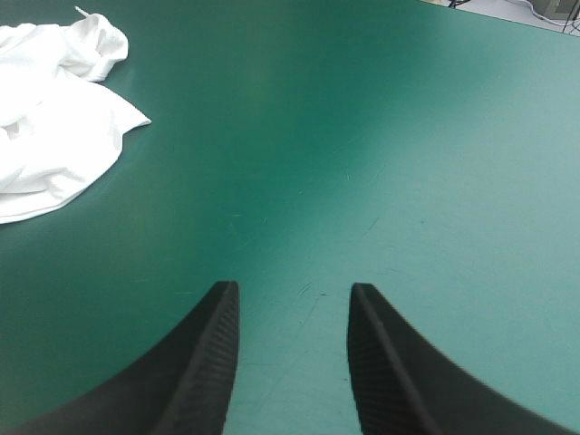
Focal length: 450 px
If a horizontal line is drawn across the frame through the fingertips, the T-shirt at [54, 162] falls above it.
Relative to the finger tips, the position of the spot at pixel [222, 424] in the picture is lower.
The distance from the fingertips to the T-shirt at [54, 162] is 12 inches.
